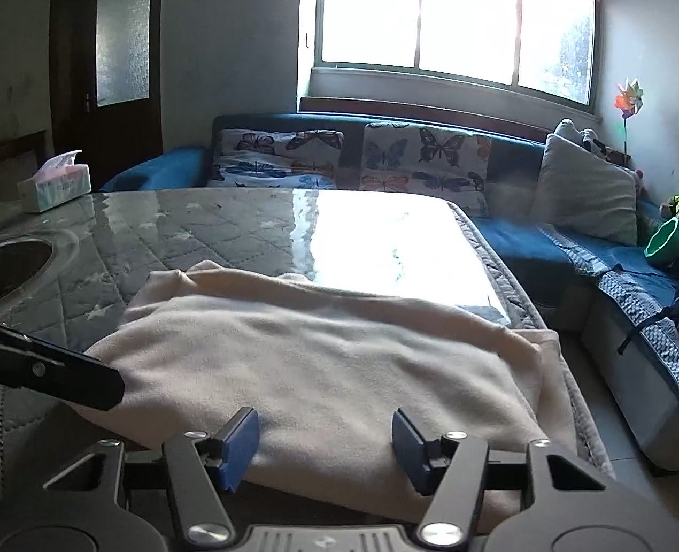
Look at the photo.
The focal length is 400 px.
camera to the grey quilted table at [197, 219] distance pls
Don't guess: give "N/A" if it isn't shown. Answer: 48.2 cm
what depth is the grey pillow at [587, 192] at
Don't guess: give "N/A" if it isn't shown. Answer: 173.3 cm
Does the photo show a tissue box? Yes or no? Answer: Yes
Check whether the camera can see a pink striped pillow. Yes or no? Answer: No
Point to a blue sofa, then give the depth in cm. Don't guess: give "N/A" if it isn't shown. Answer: [565, 267], 135.9 cm
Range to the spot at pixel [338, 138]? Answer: 184.4 cm
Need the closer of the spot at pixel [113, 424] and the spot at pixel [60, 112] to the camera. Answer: The spot at pixel [113, 424]
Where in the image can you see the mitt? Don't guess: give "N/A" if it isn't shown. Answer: N/A
